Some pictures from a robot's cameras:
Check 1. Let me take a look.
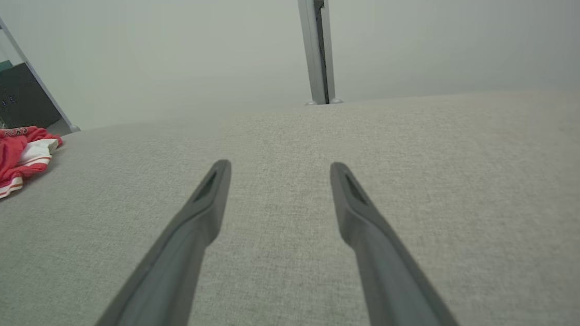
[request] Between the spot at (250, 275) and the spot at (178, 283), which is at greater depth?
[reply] My answer is the spot at (250, 275).
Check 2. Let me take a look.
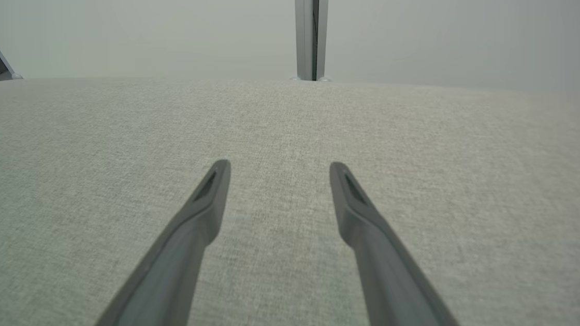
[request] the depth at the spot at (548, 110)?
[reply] I'd say 0.225 m.
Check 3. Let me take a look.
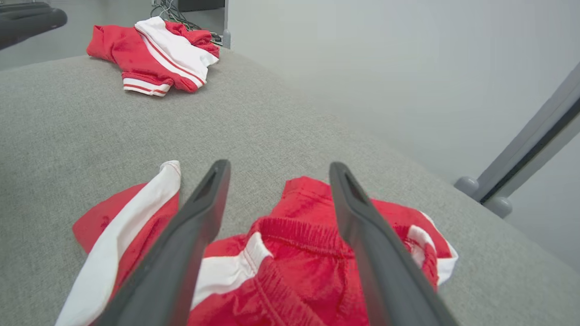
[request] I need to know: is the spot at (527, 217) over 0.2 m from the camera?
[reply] Yes
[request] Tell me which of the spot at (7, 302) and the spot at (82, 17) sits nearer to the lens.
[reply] It's the spot at (7, 302).
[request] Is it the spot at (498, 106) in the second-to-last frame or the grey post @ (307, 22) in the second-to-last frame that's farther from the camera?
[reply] That's the grey post @ (307, 22) in the second-to-last frame.
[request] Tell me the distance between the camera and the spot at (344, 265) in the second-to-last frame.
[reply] I'd estimate 0.120 m.
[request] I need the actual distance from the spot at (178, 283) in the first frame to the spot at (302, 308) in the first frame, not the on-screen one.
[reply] Approximately 0.121 m.
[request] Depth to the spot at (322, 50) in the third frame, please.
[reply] Around 0.702 m.
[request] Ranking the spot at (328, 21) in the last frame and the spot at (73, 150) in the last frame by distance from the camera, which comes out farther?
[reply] The spot at (328, 21) in the last frame is the farther one.
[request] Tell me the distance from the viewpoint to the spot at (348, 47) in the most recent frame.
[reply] Around 0.641 m.
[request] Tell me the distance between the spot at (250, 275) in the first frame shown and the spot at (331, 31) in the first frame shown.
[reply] Around 0.574 m, point to point.
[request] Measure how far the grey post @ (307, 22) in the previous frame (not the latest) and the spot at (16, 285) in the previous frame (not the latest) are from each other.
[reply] Roughly 0.560 m in a straight line.
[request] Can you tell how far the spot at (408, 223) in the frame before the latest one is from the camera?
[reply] 0.136 m or so.
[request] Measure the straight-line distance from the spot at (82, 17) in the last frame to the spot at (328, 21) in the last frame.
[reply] Roughly 1.746 m.
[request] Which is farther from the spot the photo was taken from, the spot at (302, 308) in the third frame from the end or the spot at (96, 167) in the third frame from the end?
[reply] It's the spot at (96, 167) in the third frame from the end.
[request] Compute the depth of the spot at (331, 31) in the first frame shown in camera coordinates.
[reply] It's about 0.585 m away.
